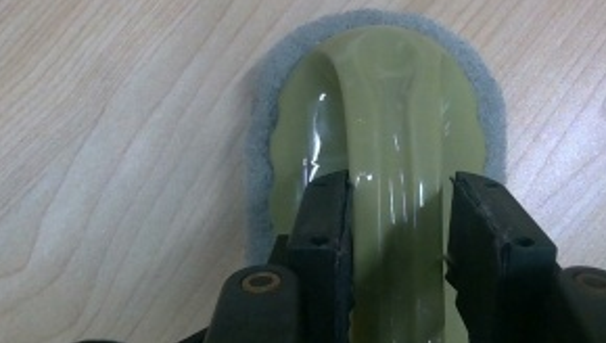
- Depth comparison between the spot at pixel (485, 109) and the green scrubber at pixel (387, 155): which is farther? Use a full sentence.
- Given the spot at pixel (485, 109) and the green scrubber at pixel (387, 155), the farther one from the lens is the spot at pixel (485, 109).
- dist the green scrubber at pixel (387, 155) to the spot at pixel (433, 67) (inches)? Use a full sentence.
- In the real scene, the green scrubber at pixel (387, 155) and the spot at pixel (433, 67) are separated by 0.9 inches, point to point.
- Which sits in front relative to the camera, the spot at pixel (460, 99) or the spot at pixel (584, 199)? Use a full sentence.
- Between the spot at pixel (460, 99) and the spot at pixel (584, 199), the one more in the foreground is the spot at pixel (460, 99).
